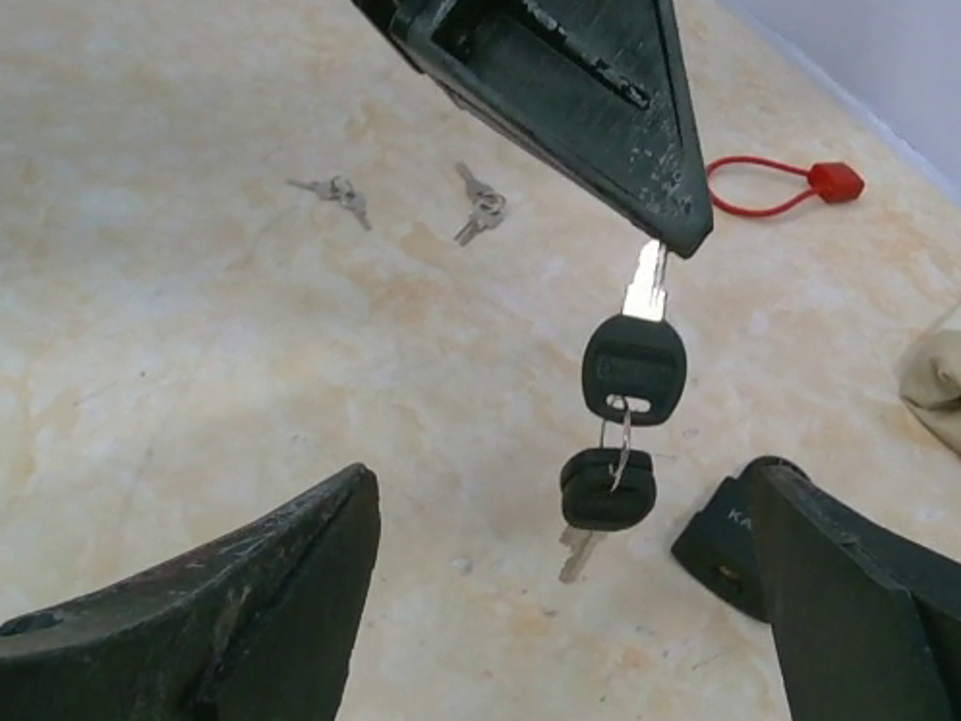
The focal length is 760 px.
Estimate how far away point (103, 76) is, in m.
0.463
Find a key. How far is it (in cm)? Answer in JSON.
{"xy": [635, 358], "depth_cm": 19.1}
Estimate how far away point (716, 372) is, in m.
0.446
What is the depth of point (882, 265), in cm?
56.3
